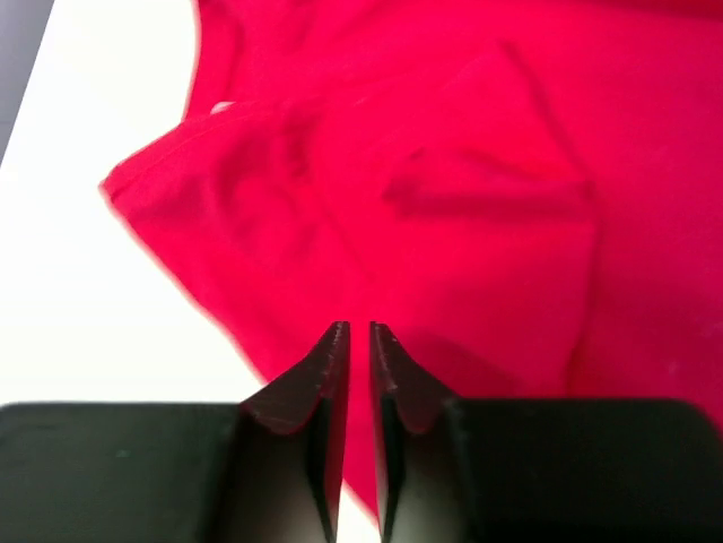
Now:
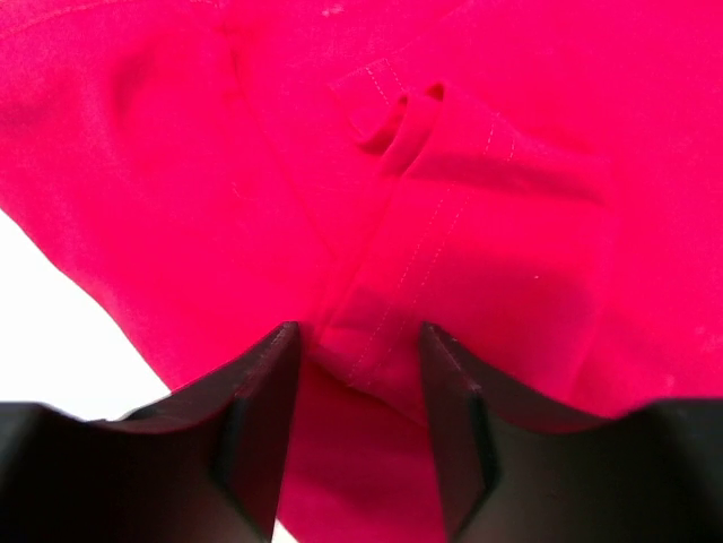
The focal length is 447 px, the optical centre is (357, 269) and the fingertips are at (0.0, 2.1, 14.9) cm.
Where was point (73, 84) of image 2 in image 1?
[196, 185]
